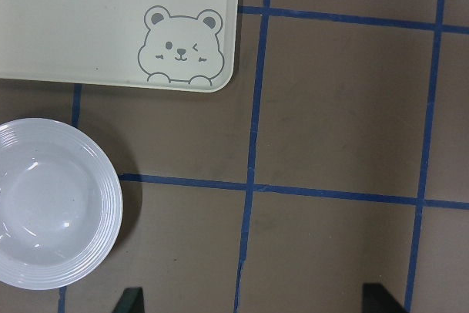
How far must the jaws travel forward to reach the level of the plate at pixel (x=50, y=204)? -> 32.5 cm.
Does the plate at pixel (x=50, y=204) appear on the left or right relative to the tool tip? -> Left.
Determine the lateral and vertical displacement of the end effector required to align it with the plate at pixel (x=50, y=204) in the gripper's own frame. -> Left by 25.0 cm and down by 3.3 cm.
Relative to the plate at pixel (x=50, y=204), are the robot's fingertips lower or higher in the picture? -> Lower.
